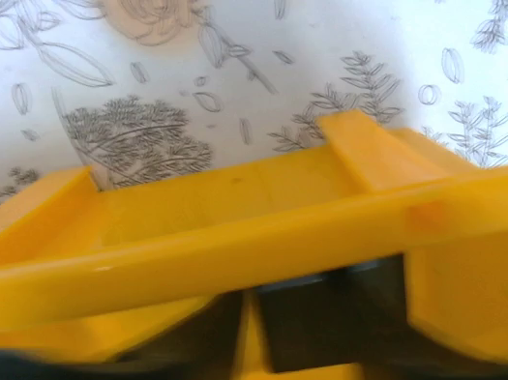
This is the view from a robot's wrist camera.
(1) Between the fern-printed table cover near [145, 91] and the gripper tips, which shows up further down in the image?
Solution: the gripper tips
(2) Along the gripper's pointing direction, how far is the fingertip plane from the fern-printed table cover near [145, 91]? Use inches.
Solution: 1.2 inches
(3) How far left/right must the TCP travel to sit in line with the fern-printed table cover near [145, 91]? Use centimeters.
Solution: left: 4.7 centimeters
